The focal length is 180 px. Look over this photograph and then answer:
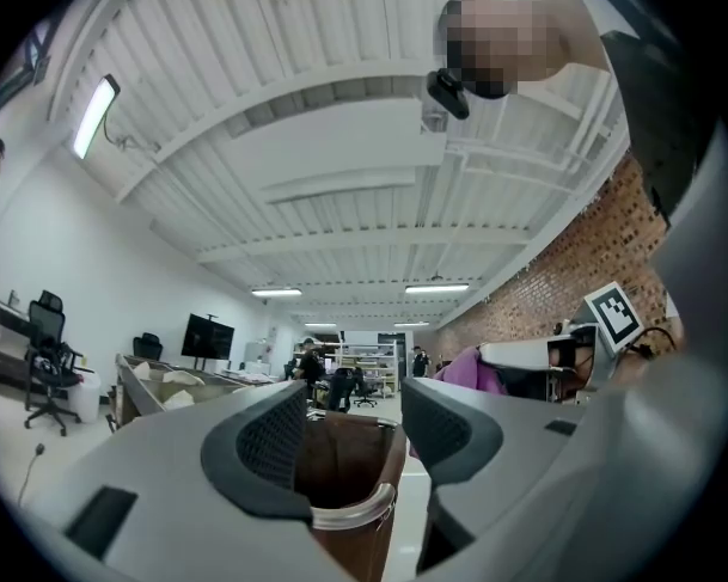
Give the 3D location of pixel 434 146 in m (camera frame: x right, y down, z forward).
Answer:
(0.519, -1.047, 1.057)

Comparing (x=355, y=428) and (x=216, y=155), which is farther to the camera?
(x=216, y=155)

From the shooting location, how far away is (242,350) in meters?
4.075

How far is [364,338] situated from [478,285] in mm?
3334

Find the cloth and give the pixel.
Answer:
[471, 373]

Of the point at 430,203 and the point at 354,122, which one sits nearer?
the point at 354,122

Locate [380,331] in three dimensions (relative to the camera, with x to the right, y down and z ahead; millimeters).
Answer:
(488, 1181, 5147)

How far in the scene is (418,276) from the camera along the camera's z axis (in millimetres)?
3843

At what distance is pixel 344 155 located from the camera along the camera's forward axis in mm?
1166

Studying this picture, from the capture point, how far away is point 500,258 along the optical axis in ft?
9.879

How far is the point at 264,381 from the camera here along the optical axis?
306.0 centimetres

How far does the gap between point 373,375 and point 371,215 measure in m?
4.630

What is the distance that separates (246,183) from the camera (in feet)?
5.225

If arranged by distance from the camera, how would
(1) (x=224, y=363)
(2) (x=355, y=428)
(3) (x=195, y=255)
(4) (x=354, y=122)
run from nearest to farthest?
(2) (x=355, y=428), (4) (x=354, y=122), (3) (x=195, y=255), (1) (x=224, y=363)

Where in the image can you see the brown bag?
(335, 459)

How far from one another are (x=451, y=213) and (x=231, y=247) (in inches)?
138.99

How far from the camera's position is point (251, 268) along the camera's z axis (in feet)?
10.838

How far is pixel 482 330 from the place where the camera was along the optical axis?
12.059ft

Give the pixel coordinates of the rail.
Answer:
[355,512]

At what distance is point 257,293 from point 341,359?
115.23 inches
